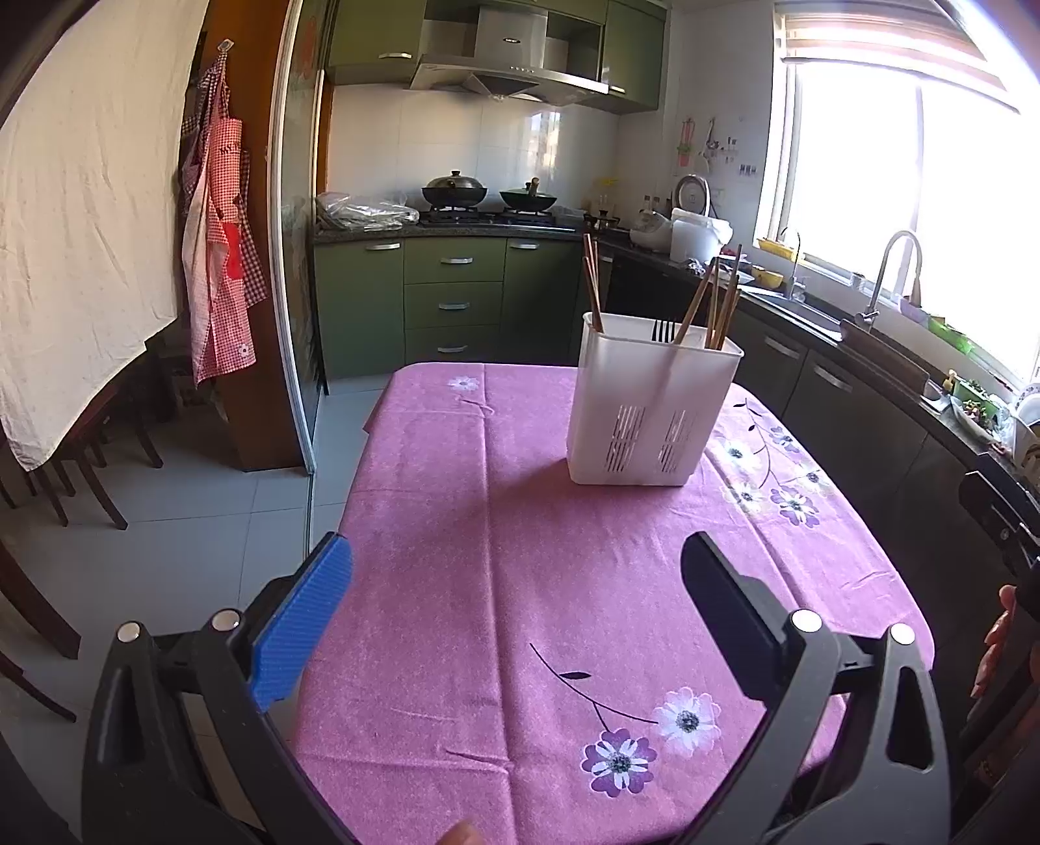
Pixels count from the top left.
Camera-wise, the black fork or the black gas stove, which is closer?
The black fork.
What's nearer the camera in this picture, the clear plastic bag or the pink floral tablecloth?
The pink floral tablecloth.
